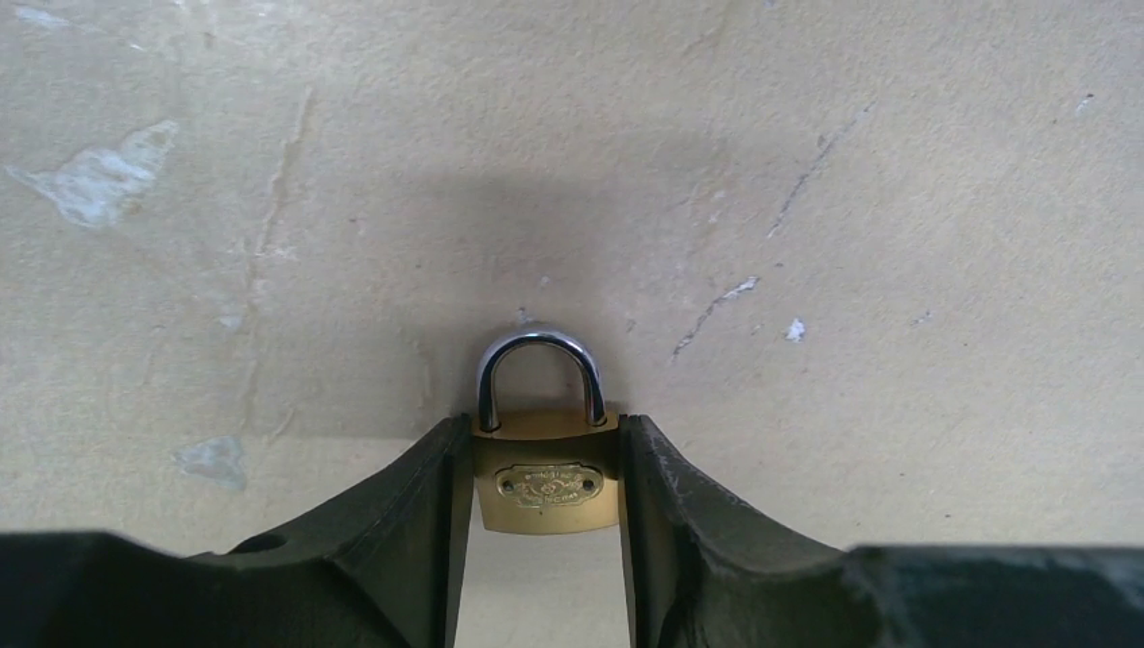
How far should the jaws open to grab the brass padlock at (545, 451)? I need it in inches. Just about 1.4 in.
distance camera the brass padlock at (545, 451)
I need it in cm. I'd say 13.9 cm.
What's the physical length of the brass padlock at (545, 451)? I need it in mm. About 52 mm.
